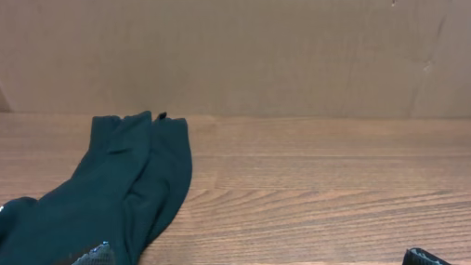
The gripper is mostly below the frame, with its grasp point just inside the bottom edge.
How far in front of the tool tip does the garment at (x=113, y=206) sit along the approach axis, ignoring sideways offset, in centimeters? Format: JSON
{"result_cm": 20.1}
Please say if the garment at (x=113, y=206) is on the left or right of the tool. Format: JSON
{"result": "left"}
